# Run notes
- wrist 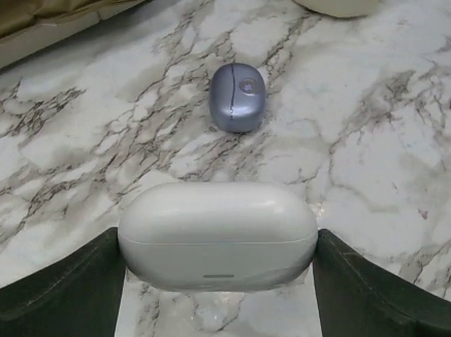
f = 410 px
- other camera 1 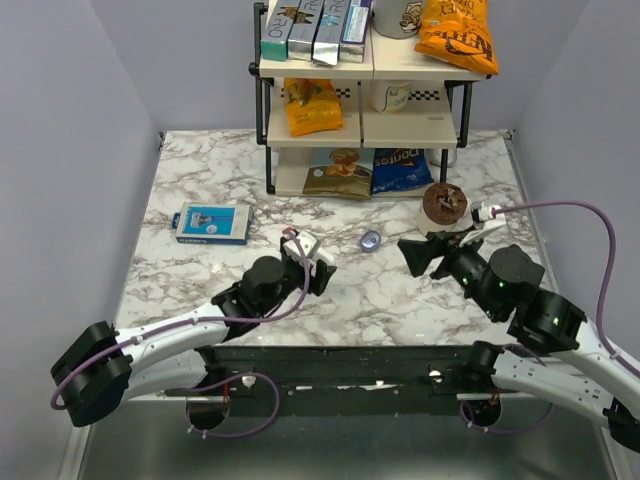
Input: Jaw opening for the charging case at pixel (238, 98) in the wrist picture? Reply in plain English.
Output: The charging case at pixel (238, 98) in the wrist picture is approximately 1.8 in in width.
